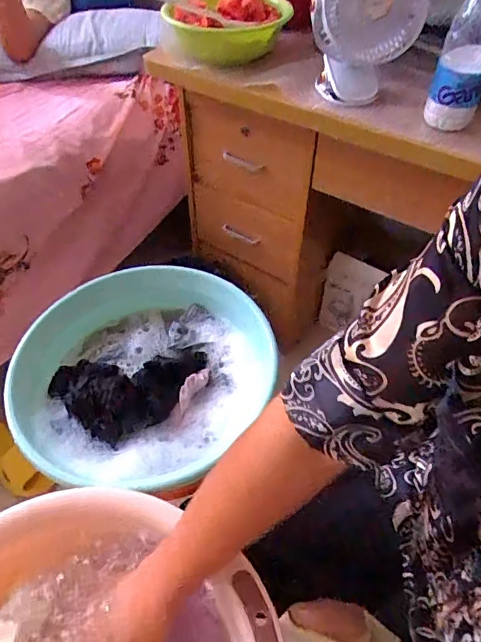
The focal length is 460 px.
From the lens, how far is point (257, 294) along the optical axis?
1.240m

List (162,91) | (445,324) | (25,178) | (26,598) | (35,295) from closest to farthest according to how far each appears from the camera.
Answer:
(445,324), (26,598), (25,178), (35,295), (162,91)

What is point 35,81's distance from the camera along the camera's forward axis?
1221 millimetres

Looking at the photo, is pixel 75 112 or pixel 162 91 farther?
pixel 162 91

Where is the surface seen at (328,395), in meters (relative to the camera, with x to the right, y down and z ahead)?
(0.064, 0.054, 0.338)

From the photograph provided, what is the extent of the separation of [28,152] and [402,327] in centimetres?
97.7

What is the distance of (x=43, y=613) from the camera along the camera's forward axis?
46.4 cm

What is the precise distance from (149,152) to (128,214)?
0.579 ft

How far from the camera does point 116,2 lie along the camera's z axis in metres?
1.627

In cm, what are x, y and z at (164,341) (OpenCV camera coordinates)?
(-11.9, 3.3, 72.7)

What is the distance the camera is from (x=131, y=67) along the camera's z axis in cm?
135.4

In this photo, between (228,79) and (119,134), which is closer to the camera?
(228,79)

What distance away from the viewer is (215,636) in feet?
1.497

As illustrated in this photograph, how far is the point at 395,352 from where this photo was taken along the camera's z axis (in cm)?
30.8

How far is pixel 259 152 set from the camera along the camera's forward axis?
0.965m

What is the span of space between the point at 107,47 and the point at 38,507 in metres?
1.404

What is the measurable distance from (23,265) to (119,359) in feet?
1.539

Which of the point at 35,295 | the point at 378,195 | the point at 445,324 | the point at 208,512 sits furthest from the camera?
the point at 35,295

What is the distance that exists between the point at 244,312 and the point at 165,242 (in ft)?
2.048

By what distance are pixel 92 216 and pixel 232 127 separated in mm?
422

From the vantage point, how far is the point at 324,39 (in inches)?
28.18

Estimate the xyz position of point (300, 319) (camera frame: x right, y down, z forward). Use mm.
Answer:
(166, -4, 1274)
